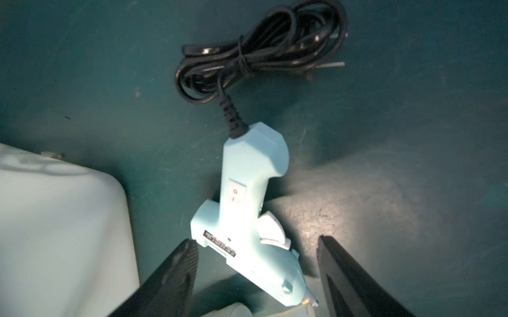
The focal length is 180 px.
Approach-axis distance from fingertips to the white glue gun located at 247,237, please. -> The white glue gun located at 247,237: 1.6 cm.
